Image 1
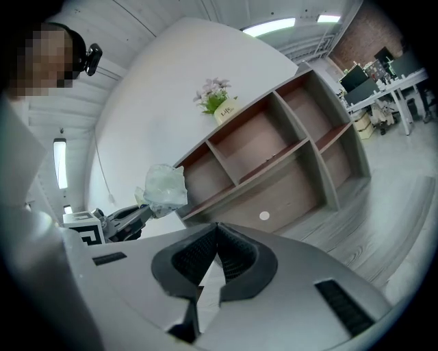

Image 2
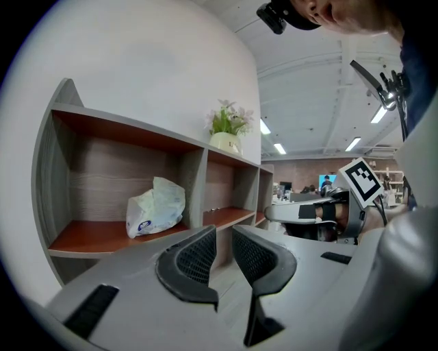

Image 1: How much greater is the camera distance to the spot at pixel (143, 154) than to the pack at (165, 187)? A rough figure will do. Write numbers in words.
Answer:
forty-three centimetres
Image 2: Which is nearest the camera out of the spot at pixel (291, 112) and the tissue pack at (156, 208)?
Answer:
the tissue pack at (156, 208)
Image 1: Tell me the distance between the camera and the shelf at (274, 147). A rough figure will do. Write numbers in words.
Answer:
forty-three centimetres
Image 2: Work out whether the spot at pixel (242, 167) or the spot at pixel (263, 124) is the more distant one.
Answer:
the spot at pixel (263, 124)
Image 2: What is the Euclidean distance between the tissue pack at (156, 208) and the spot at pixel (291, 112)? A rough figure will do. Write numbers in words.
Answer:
two hundred ninety-five centimetres
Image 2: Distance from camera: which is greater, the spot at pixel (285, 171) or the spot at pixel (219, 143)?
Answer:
the spot at pixel (285, 171)
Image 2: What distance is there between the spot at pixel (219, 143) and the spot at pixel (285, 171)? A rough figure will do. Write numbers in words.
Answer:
four hundred ninety-eight centimetres
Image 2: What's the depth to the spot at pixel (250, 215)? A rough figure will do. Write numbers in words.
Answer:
forty-one centimetres
